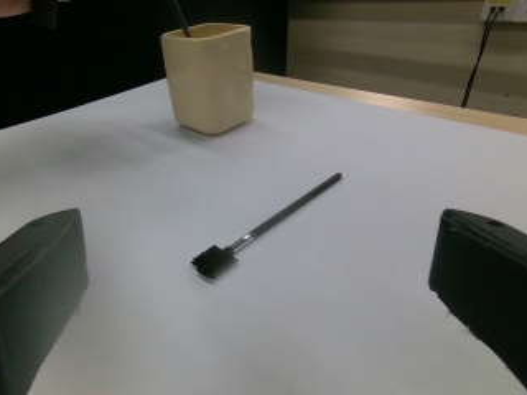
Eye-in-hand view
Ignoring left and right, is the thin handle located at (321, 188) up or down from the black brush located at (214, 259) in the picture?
up

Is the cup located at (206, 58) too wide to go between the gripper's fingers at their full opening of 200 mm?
no

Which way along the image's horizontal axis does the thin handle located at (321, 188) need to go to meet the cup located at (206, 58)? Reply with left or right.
left

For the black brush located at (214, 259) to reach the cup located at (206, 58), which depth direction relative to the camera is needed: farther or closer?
farther

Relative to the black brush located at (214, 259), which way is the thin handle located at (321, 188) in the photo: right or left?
right

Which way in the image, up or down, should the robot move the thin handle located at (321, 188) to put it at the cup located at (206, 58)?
up

